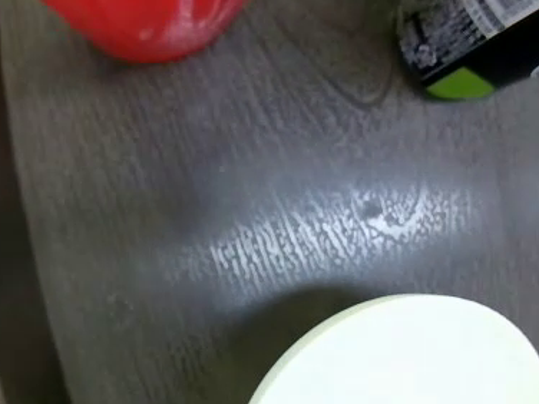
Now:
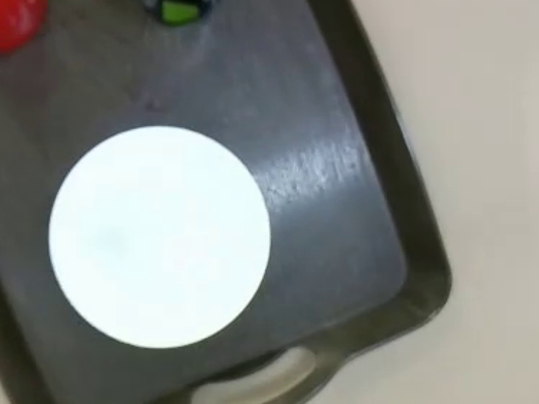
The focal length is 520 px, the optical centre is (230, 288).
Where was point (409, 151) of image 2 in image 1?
out of view
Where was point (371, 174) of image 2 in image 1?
out of view
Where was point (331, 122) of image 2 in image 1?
out of view
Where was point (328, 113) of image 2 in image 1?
out of view
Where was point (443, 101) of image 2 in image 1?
out of view
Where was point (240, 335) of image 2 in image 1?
out of view
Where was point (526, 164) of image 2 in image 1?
out of view
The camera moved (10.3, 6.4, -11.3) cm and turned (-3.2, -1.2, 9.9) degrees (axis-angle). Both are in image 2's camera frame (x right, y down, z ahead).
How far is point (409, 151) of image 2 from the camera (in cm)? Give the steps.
In image 1: out of view, so can't triangulate
Depth ≈ 29.7 cm
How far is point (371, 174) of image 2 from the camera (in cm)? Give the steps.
In image 1: out of view, so can't triangulate
Depth ≈ 32.3 cm
